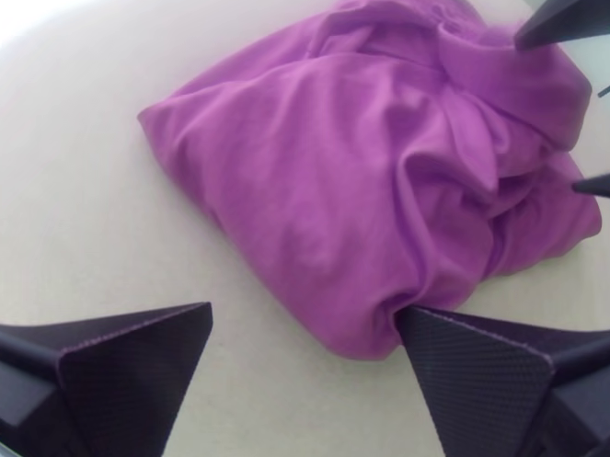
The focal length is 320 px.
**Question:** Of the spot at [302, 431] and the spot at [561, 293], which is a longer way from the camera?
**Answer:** The spot at [561, 293].

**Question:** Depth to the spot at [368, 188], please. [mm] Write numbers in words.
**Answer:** One hundred eleven millimetres.

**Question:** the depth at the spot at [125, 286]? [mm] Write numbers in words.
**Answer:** One hundred twenty-six millimetres.

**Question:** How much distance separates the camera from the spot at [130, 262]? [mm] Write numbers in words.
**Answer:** One hundred twenty-nine millimetres.

